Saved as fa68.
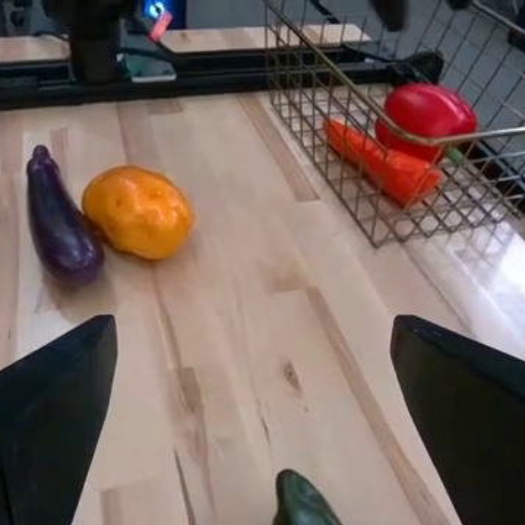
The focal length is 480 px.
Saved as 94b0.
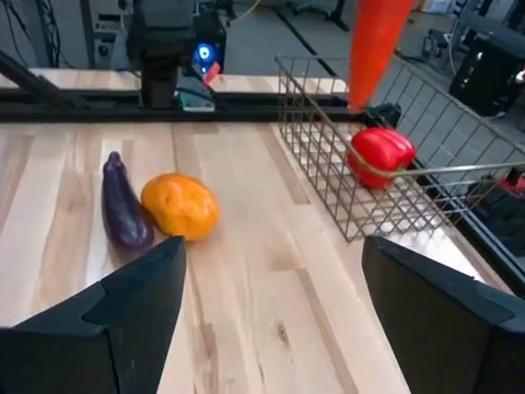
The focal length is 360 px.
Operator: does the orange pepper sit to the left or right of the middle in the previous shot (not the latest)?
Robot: Right.
